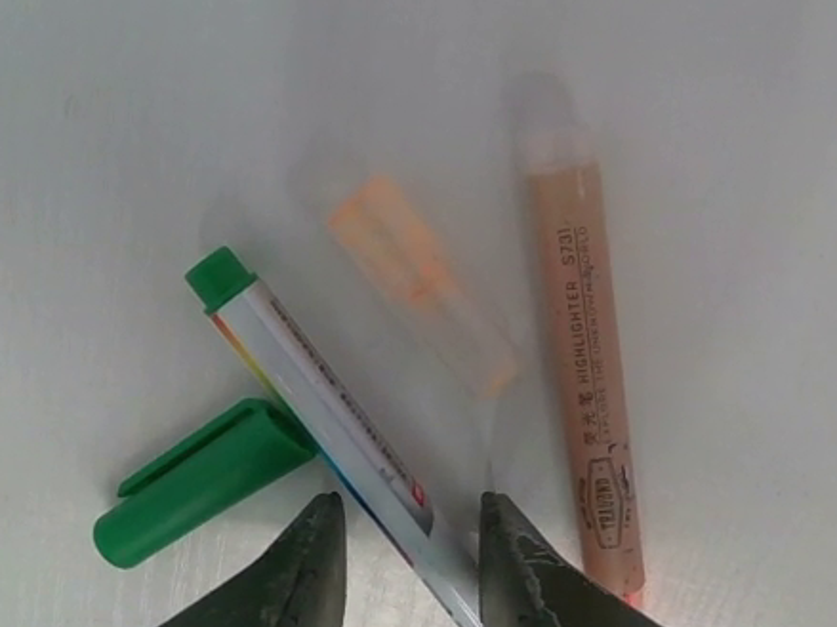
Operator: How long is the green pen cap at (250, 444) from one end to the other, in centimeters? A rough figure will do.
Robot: close to 4 cm
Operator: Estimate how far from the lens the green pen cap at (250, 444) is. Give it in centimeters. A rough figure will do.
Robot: The green pen cap at (250, 444) sits about 14 cm away.
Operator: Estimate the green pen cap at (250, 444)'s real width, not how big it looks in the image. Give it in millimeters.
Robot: That'd be about 14 mm.
